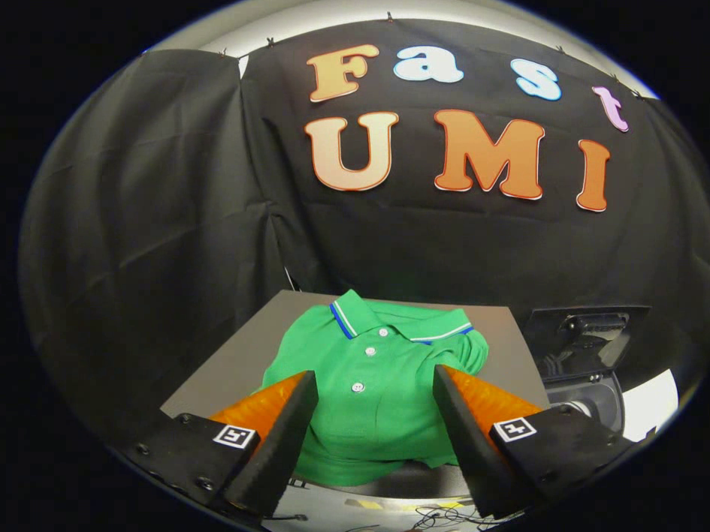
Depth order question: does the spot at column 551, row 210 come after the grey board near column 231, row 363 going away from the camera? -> Yes.
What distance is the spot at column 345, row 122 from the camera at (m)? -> 0.726 meters.
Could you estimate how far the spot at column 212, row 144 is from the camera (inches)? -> 26.2 inches.
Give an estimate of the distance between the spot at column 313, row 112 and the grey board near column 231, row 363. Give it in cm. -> 92.4 centimeters.
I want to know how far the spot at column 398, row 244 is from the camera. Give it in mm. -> 890 millimeters.
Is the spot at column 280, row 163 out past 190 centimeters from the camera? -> No.
